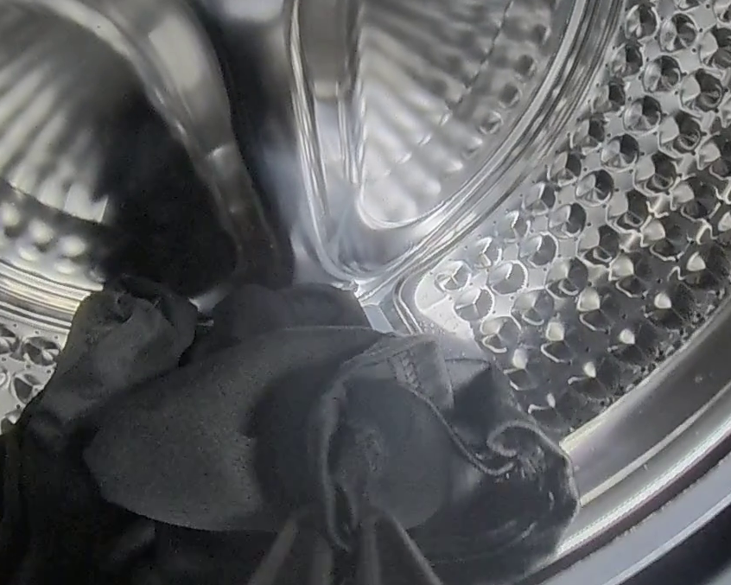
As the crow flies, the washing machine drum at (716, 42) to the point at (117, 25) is 287 mm.
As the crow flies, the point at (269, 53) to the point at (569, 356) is 220 mm.
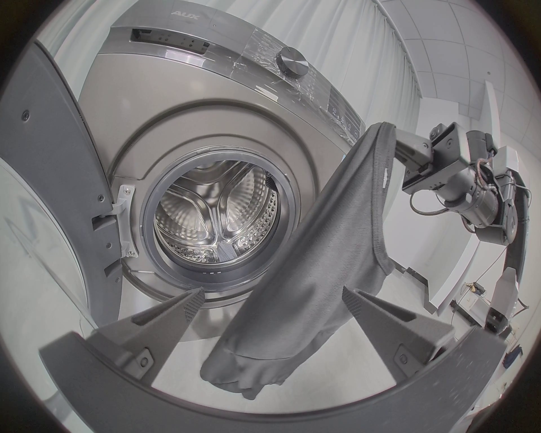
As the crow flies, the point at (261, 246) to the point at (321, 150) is 302 mm.
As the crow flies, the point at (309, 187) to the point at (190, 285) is 356 mm.
